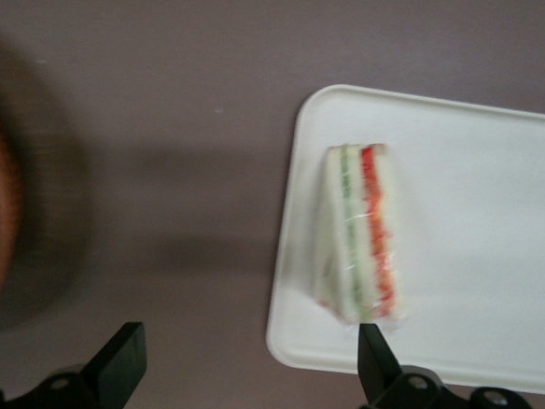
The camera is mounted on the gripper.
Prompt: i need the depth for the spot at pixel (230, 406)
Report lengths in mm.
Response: Approx. 381 millimeters

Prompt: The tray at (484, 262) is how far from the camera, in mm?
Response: Approx. 336 millimeters

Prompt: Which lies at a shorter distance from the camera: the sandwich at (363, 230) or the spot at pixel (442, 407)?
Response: The spot at pixel (442, 407)

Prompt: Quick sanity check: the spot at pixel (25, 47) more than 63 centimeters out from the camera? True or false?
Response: False

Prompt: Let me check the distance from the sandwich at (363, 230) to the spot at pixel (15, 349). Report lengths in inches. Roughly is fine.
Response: Approx. 14 inches

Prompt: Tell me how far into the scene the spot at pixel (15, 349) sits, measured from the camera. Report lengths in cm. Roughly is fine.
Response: Approx. 37 centimeters

